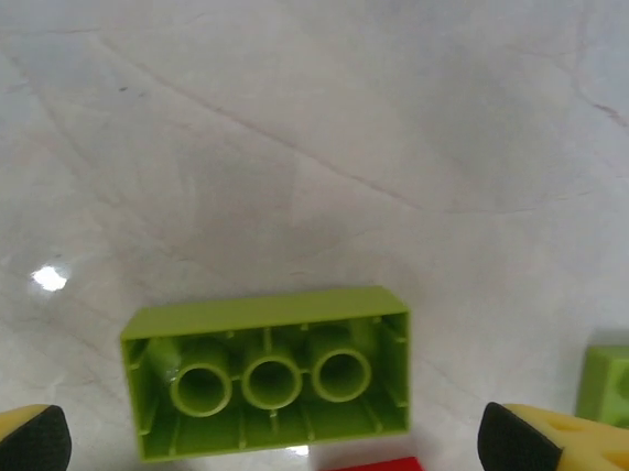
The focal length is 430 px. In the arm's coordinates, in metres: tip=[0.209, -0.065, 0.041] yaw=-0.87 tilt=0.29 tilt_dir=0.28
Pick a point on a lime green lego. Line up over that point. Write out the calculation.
Lime green lego: at (252, 373)
Going straight down, the gripper lands at: (269, 409)
Offset right in the picture ≈ -0.004 m
Offset up in the picture ≈ 0.006 m
Picture right, in the arm's axes = (cos(yaw), sin(yaw)) = (cos(-0.87), sin(-0.87)) = (0.645, -0.764)
Picture up, in the arm's axes = (-sin(yaw), cos(yaw)) = (0.764, 0.645)
Move = offset right · picture right + offset up · picture up = -0.004 · (0.645, -0.764) + 0.006 · (0.764, 0.645) = (0.002, 0.007) m
Goal = tip + move = (0.209, -0.065) + (0.002, 0.007) = (0.211, -0.058) m
Length of the move = √(0.002² + 0.007²) = 0.007 m
Lined up to begin with (within 0.02 m)? 0.007 < 0.02, so yes
